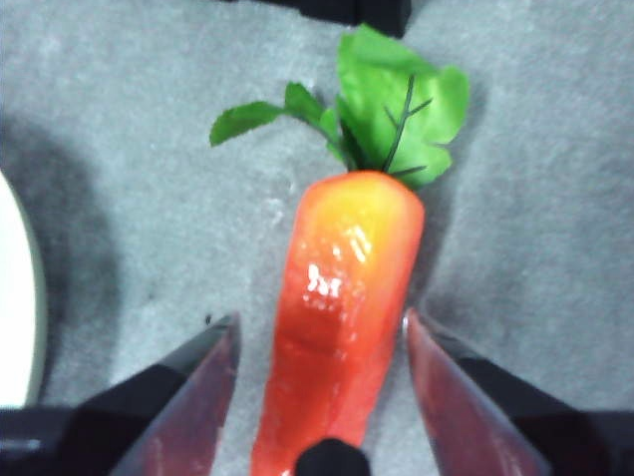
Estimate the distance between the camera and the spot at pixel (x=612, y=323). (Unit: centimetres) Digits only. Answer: 13.9
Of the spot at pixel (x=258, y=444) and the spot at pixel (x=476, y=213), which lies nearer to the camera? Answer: spot at pixel (x=258, y=444)
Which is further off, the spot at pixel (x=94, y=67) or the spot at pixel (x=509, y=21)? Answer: spot at pixel (x=94, y=67)
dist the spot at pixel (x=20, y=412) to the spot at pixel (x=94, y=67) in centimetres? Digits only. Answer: 17.8
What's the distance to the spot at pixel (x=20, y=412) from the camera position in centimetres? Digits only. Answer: 5.8
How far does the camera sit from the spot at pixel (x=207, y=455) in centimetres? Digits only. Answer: 10.6
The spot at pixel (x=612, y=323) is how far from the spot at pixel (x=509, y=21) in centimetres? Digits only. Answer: 11.3
